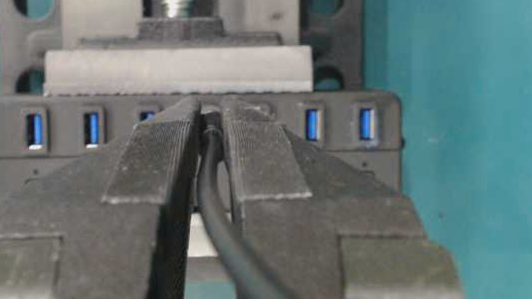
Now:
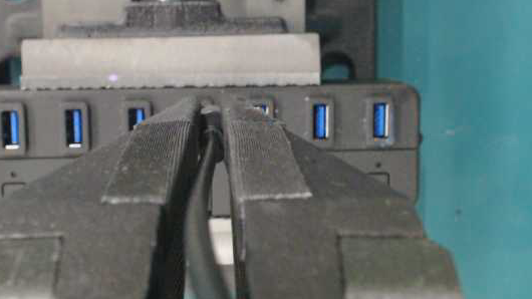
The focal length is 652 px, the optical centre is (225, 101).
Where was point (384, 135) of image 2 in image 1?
[370, 138]
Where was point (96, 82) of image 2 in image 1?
[112, 89]
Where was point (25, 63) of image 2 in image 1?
[48, 71]
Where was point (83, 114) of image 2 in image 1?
[100, 118]
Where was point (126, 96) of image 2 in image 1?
[139, 102]
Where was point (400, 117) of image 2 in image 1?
[383, 121]
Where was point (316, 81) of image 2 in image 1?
[308, 89]
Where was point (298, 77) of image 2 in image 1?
[292, 85]
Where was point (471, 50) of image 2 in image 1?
[451, 65]
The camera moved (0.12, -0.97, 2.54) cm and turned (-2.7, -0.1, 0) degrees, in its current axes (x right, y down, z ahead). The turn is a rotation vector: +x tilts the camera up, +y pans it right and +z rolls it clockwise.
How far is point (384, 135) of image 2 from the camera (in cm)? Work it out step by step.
In image 1: (370, 138)
Lens distortion: small
Without the rotation = (370, 138) rotated by (2.7, 0.1, 0) degrees = (371, 107)
Shift in y = 107 - 135 = -28 px
Pixels from centre = 107 - 101 = 6 px
Depth = (focal length * move down - pixels from centre * move ahead) / shift = (652 * (-0.97) - 6 * 2.54) / (-28) = (-632.44 - 15.24) / (-28) = -647.68 / (-28) = 23.1 cm
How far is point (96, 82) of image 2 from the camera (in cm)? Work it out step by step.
In image 1: (112, 89)
Lens distortion: small
Without the rotation = (112, 89) rotated by (2.7, 0.1, 0) degrees = (113, 58)
Shift in y = 58 - 82 = -24 px
Pixels from centre = 58 - 101 = -43 px
Depth = (focal length * move down - pixels from centre * move ahead) / shift = (652 * (-0.97) - (-43) * 2.54) / (-24) = (-632.44 - (-109.22)) / (-24) = -523.22 / (-24) = 21.8 cm
